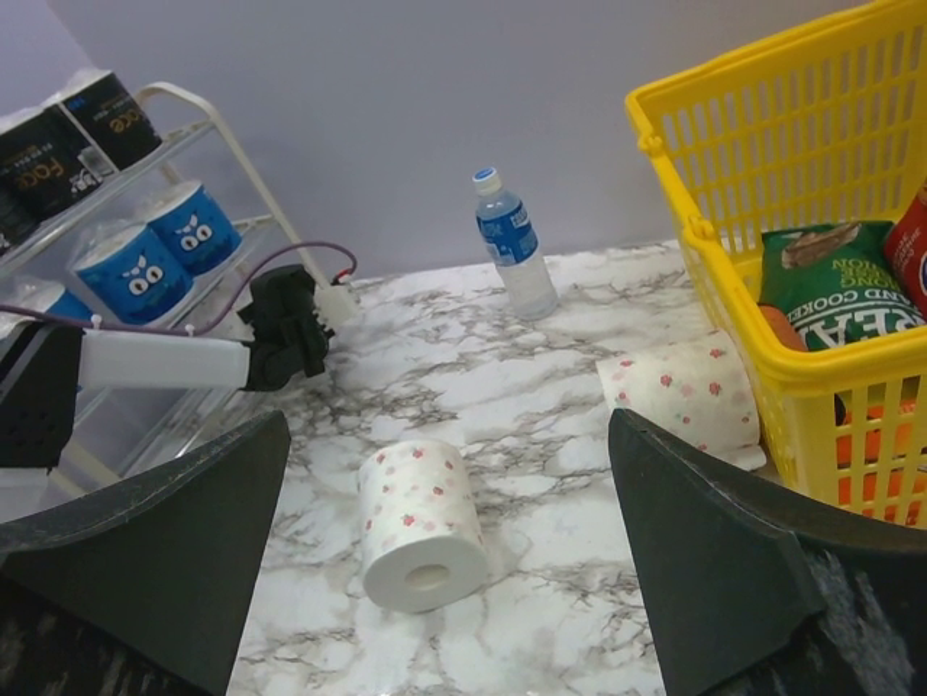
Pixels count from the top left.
### Based on the photo, is the white red-dotted paper towel roll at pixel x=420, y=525 narrow enough to grip with fingers that open to 41 mm?
A: Yes
B: No
B

### In terms of the image's left and right, which way does the white red-dotted paper towel roll go to reach the green packet?
A: left
B: right
B

### With respect to the picture, does the white red-dotted paper towel roll head down or up to reach the green packet?
A: up
B: down
A

